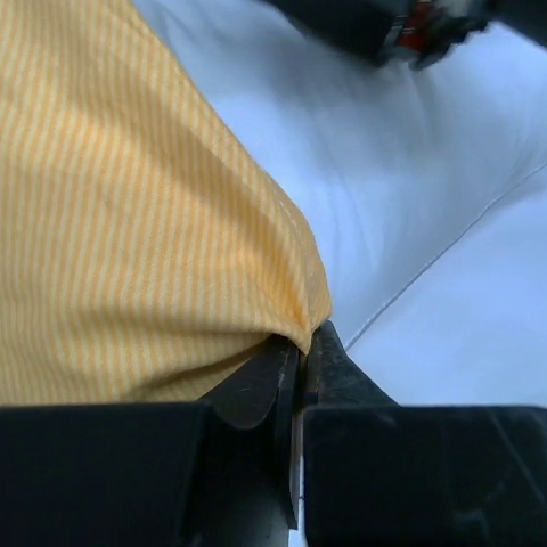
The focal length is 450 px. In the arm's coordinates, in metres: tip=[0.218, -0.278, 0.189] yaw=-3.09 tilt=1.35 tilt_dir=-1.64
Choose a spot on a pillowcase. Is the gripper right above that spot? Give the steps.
Pillowcase: at (97, 228)
Going straight down, the gripper lands at: (310, 328)
Offset right in the image ≈ -0.070 m
Offset up in the image ≈ 0.026 m
Image right, in the arm's axes = (cos(yaw), sin(yaw)) = (cos(-3.09), sin(-3.09)) = (-0.999, -0.052)
Image up, in the arm's axes = (-sin(yaw), cos(yaw)) = (0.052, -0.999)
Move = offset right × image right + offset up × image up = -0.070 × (-0.999, -0.052) + 0.026 × (0.052, -0.999) = (0.071, -0.022) m
Goal = tip + move = (0.218, -0.278) + (0.071, -0.022) = (0.289, -0.300) m
Distance to move = √(0.071² + (-0.022)²) = 0.074 m
Lined up (within 0.02 m)? 0.074 ≥ 0.02, so no
